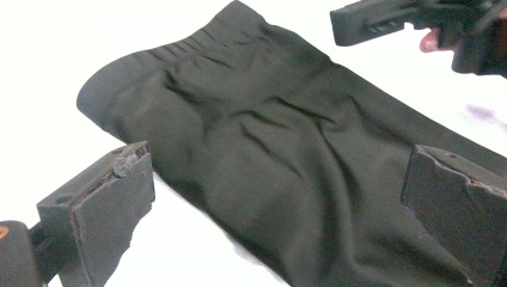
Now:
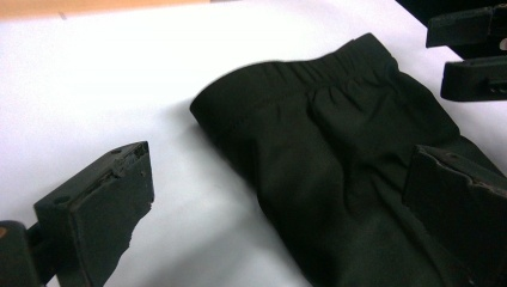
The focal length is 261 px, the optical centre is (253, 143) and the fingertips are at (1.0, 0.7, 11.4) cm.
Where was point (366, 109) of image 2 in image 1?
[237, 65]
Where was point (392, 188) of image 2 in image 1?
[265, 123]
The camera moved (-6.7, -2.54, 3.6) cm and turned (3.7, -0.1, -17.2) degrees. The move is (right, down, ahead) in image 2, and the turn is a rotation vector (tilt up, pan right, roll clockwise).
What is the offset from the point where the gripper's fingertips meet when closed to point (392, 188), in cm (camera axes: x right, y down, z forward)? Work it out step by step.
Match in image 1: (265, 123)
Lens distortion: small
Without the rotation = (265, 123) rotated by (-3.7, 0.1, 17.2) degrees = (268, 144)
Disparity in x = 268 - 392 = -124 px
Pixels from centre = 268 - 253 = 15 px
Depth = (focal length · move right - pixels from centre · move ahead) / disparity = (261 · (-6.7) - 15 · 3.6) / (-124) = (-1748.7 - 54) / (-124) = -1802.7 / (-124) = 14.5 cm
Right of the camera = (x - centre x) · depth / focal length = (392 - 253) · 14.5 / 261 = 7.7 cm
Down from the camera = (y - centre y) · depth / focal length = (188 - 143) · 14.5 / 261 = 2.5 cm
Offset = (right, down, depth) - fingertips = (7.7, 2.5, 14.5) - (1.0, 0.7, 11.4) = (6.7, 1.8, 3.1) cm
Is that point where the fingertips would close? no
